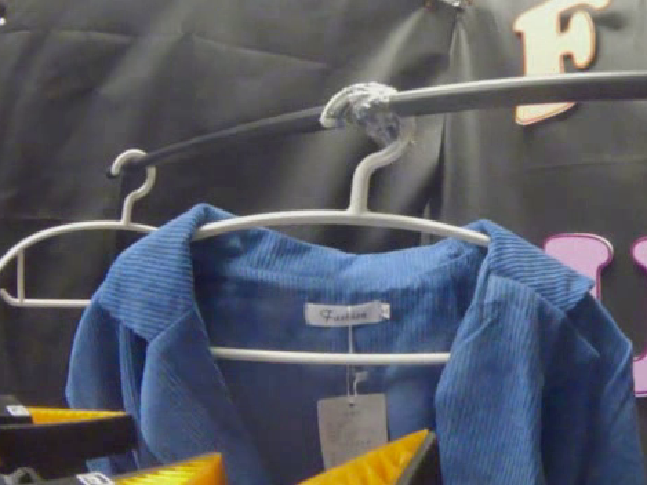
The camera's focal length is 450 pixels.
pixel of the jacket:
(518,408)
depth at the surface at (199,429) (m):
0.274
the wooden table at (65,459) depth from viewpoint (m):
Not in the image
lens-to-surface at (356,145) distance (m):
0.900
